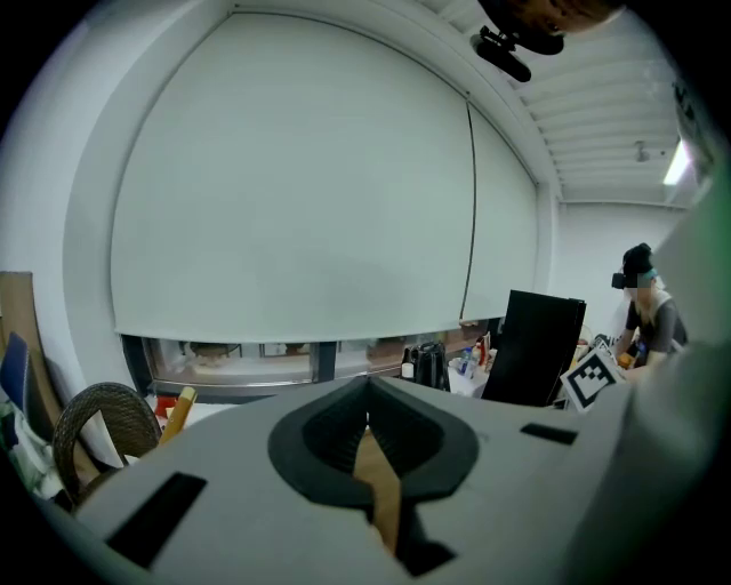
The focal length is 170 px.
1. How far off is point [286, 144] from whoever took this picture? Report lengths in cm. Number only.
47.6
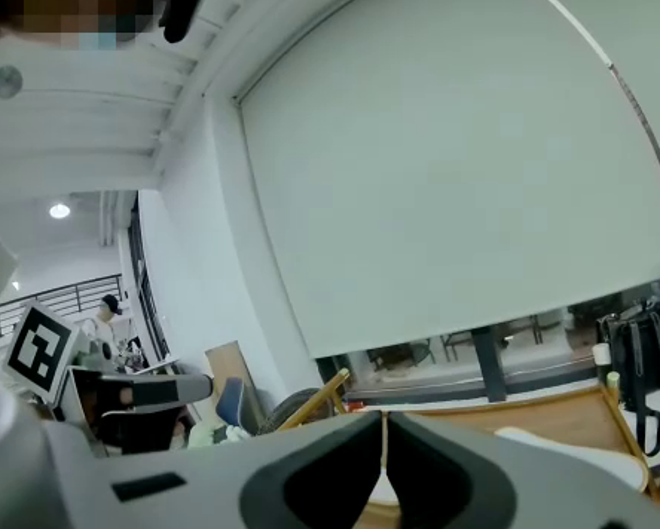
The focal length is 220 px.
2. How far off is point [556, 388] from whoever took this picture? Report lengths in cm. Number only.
50.7
